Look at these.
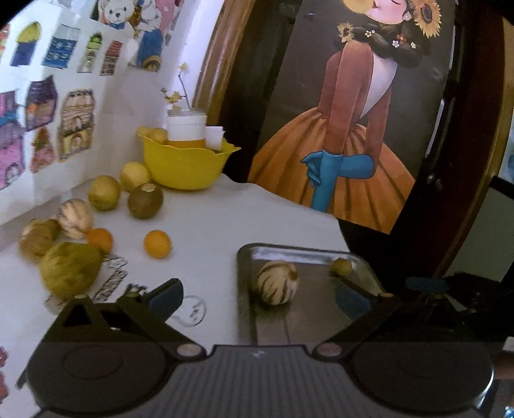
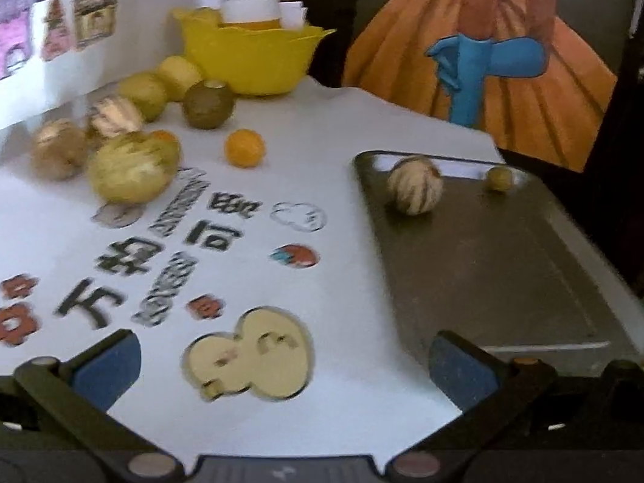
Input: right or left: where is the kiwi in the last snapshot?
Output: left
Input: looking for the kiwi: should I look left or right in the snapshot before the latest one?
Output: left
